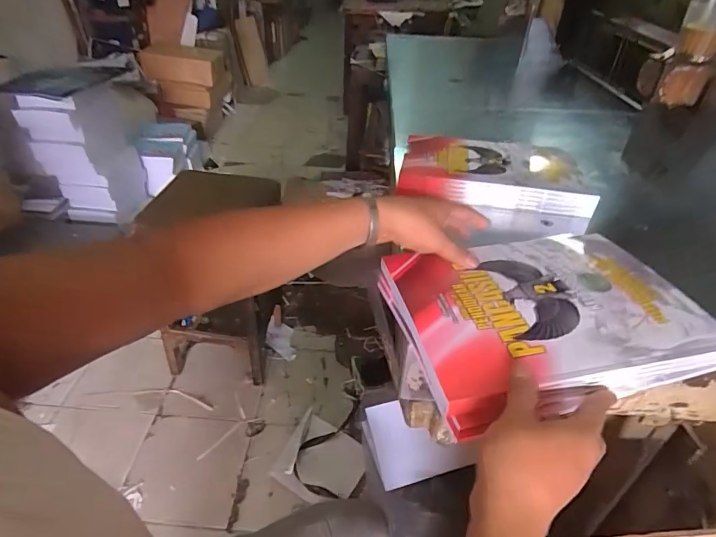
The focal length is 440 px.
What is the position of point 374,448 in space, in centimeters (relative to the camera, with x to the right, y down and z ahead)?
(3.2, 37.4, 92.0)

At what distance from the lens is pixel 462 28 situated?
218.4 centimetres

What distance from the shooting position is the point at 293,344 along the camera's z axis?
58.62 inches

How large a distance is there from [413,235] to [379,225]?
4.0 centimetres

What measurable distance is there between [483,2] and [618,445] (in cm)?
213.0

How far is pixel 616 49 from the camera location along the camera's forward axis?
3.743ft

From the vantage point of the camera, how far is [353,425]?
1279 millimetres

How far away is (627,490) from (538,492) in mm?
598

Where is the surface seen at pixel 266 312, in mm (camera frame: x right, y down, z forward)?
(-290, 141, 1381)

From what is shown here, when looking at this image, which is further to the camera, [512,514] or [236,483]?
[236,483]

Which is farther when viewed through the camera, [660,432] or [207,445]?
[207,445]

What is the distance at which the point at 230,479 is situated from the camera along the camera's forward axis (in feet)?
3.75

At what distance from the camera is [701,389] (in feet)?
1.54

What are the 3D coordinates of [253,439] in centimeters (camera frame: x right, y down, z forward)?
(-29.4, 48.2, 122.9)

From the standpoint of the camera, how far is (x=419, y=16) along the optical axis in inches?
92.27

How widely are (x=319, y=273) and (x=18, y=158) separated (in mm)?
1235

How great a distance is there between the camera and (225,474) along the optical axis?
115.0 centimetres

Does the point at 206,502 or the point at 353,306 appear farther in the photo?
the point at 353,306

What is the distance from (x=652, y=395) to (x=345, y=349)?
3.540ft

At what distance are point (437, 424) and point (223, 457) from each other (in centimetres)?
83.9

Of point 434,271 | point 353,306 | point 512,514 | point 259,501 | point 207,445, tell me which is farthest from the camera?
point 353,306

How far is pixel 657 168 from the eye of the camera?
0.72 meters

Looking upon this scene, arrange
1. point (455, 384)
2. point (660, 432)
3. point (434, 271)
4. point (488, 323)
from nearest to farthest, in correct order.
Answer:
1. point (455, 384)
2. point (488, 323)
3. point (434, 271)
4. point (660, 432)
